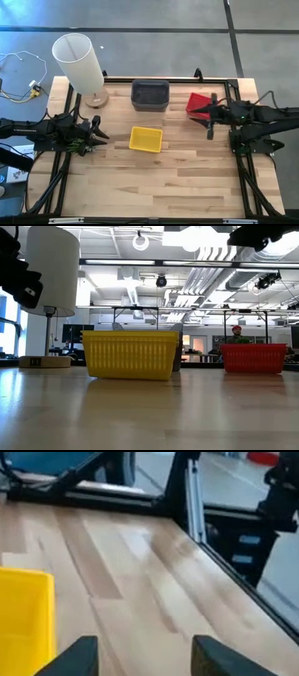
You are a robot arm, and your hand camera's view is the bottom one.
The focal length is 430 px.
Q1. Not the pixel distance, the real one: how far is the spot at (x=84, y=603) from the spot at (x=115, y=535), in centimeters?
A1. 22.7

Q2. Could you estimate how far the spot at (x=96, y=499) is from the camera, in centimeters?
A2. 74.5

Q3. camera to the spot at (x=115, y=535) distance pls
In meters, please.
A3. 0.661

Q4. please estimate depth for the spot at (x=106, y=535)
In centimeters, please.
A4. 65.1

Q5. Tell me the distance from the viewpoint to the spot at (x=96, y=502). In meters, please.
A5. 0.746

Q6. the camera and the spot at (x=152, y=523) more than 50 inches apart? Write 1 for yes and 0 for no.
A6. 0

